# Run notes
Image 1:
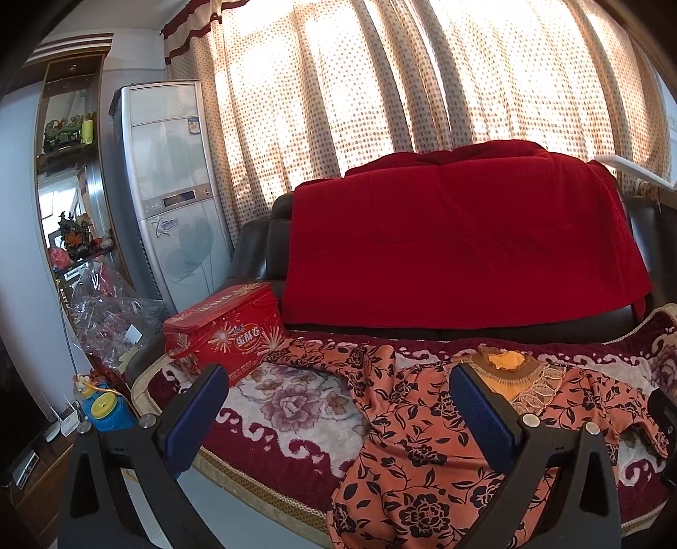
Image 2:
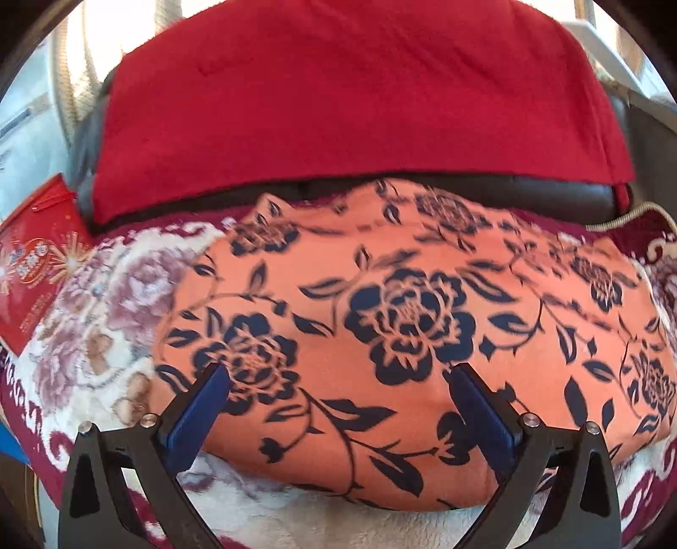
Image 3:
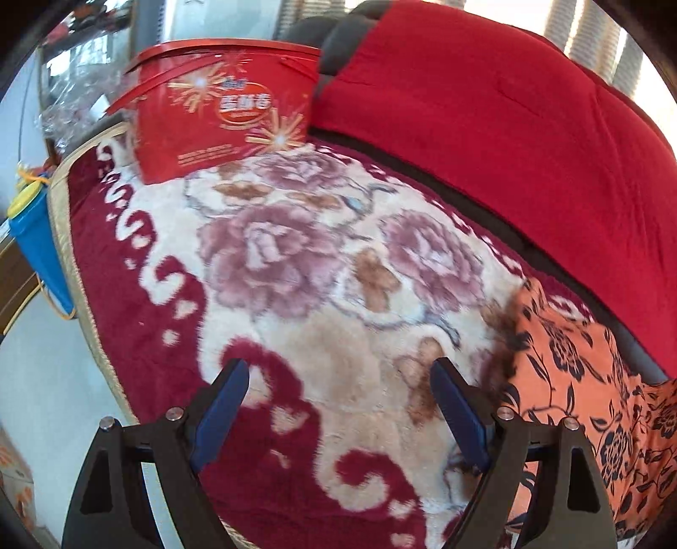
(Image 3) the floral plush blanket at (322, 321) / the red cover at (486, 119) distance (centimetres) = 47.5
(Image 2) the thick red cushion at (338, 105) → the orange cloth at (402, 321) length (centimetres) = 34.2
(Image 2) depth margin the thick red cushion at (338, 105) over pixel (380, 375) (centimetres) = 18.8
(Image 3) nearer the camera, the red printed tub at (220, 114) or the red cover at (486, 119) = red printed tub
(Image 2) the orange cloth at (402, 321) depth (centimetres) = 14.3
